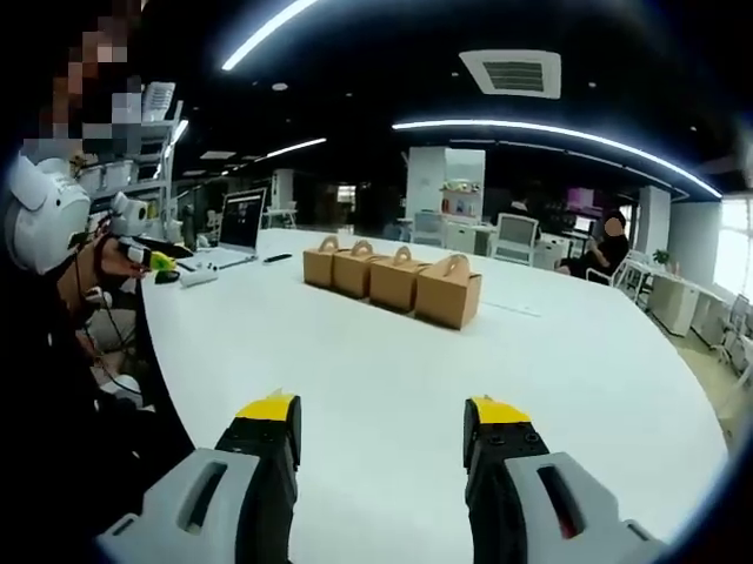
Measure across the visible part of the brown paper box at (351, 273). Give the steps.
Physical size: about 12.2 cm
Edge pixels: (344, 292), (363, 241)
Apparent size = sqrt((363 - 344)^2 + (292 - 241)^2) = 54 px
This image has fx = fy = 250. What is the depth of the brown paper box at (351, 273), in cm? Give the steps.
Distance from the camera = focal length * physical size / apparent size = 250 * 12.2 / 54 = 56.5 cm
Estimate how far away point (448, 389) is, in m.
0.27
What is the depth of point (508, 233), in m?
2.38
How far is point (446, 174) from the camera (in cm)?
394.7
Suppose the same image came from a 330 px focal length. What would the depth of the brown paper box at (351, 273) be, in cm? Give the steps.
Distance from the camera = focal length * physical size / apparent size = 330 * 12.2 / 54 = 74.6 cm
